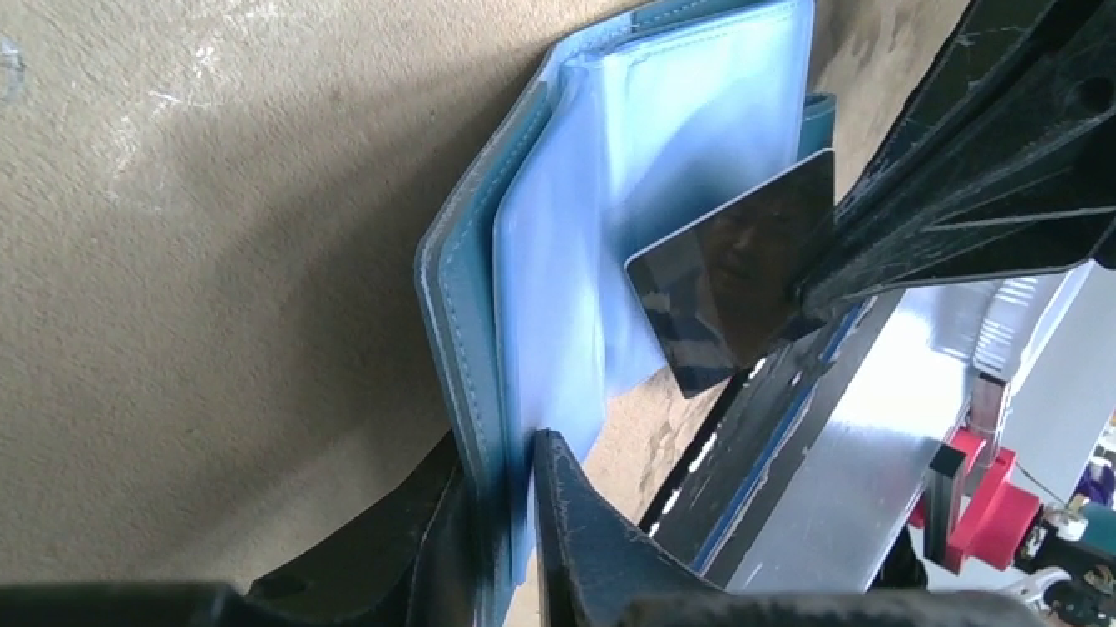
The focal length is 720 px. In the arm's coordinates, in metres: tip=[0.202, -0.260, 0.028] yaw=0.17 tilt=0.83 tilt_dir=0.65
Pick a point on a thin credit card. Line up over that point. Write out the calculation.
Thin credit card: pixel (712, 275)
Where the gripper would land: (439, 395)
Gap right in the picture ~ 0.073 m
Gap up in the picture ~ 0.015 m
Picture right, in the arm's axes = (cos(yaw), sin(yaw)) = (cos(0.17), sin(0.17)) = (0.986, 0.169)
Picture up, in the arm's axes = (-sin(yaw), cos(yaw)) = (-0.169, 0.986)
Move = gap right * picture right + gap up * picture up = 0.073 * (0.986, 0.169) + 0.015 * (-0.169, 0.986) = (0.069, 0.027) m
New position = tip + move = (0.202, -0.260) + (0.069, 0.027) = (0.271, -0.233) m
Length of the move = sqrt(0.069**2 + 0.027**2) = 0.074 m
Lined up before the move (within 0.02 m)? 0.074 >= 0.02, so no
